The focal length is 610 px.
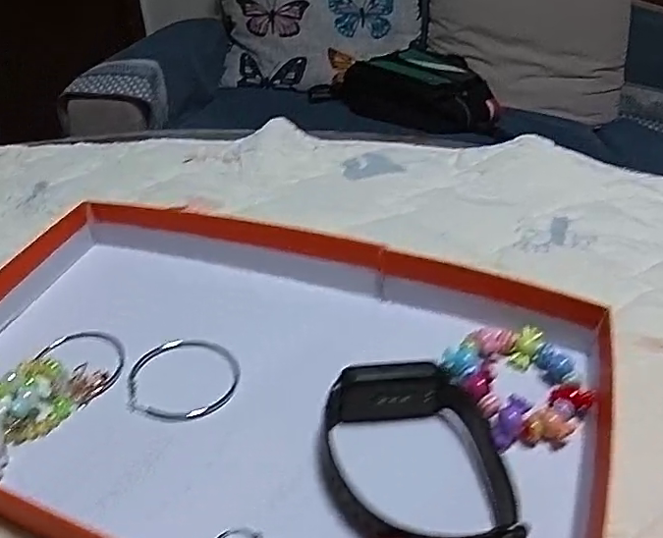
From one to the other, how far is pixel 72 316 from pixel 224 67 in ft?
5.374

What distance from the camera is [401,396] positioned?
238 mm

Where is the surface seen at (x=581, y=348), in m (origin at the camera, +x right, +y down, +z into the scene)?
(0.123, 0.032, 0.277)

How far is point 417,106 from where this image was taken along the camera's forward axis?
58.47 inches

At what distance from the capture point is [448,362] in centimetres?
26.5

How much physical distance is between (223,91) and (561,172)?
147.9cm

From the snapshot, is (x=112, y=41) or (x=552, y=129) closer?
(x=552, y=129)

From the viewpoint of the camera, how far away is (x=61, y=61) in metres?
2.212

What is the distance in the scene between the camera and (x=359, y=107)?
158.4 centimetres

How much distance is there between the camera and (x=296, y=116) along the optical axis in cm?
155.3

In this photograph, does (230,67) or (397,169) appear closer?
(397,169)

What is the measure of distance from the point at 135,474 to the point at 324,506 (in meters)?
0.076

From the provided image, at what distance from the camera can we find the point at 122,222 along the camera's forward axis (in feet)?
1.140

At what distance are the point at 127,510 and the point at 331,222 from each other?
22.6 cm

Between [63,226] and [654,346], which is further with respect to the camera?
[63,226]

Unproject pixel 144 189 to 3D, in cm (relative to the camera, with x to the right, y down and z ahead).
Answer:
(-13.4, -6.2, 43.2)

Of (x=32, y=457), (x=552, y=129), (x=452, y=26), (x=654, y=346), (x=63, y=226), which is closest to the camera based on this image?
(x=32, y=457)

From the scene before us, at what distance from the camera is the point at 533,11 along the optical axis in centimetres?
161.7

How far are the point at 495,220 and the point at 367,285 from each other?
121 mm

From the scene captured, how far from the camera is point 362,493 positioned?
212 mm

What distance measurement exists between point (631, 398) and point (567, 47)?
1669mm

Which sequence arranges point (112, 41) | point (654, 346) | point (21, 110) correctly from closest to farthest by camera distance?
point (654, 346) → point (112, 41) → point (21, 110)

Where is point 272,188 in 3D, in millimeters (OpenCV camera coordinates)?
(-40, -57, 422)
